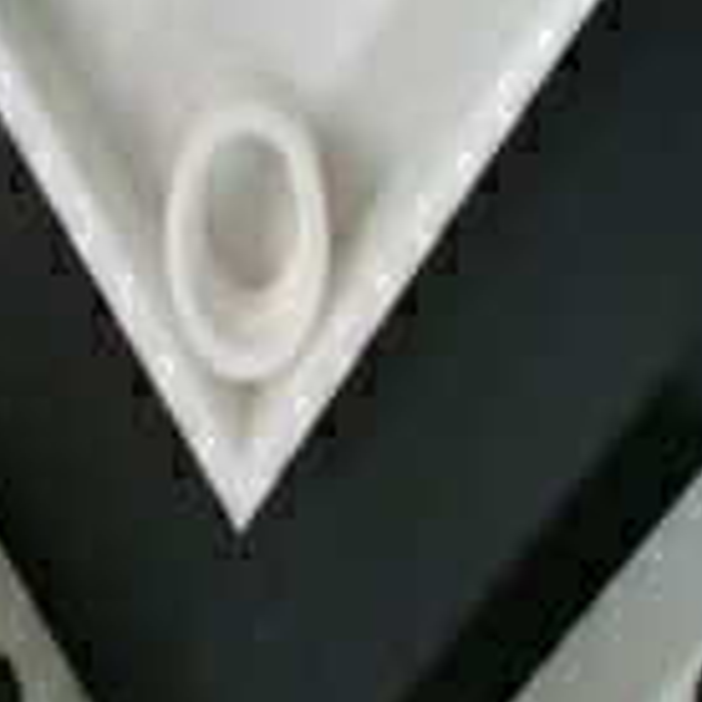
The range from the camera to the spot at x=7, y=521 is 19 centimetres.
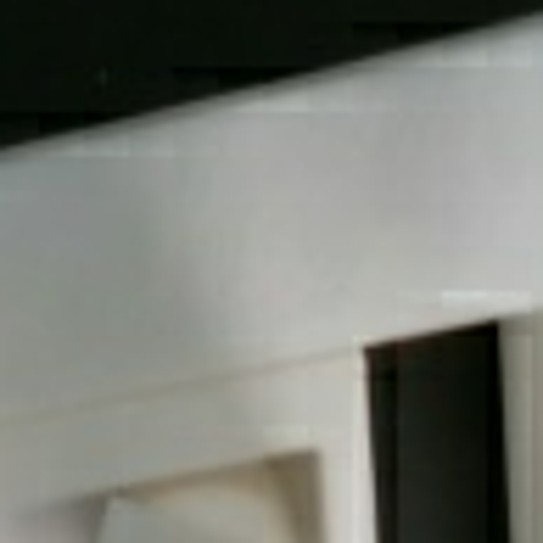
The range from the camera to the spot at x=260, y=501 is 12 centimetres.
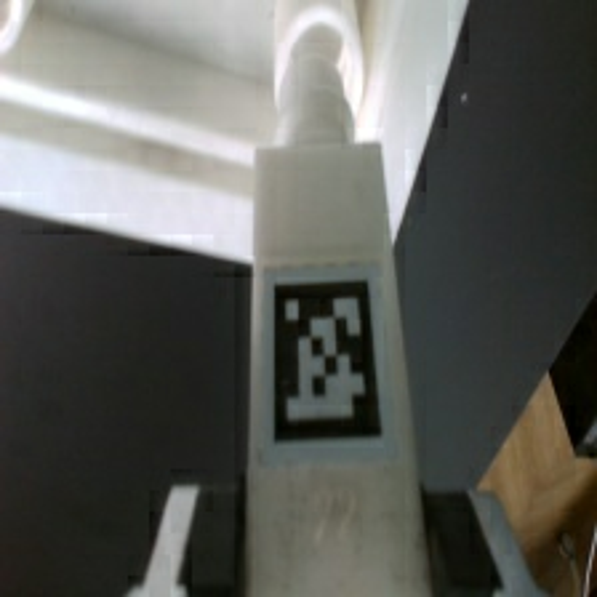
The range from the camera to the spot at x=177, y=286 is 22 centimetres.
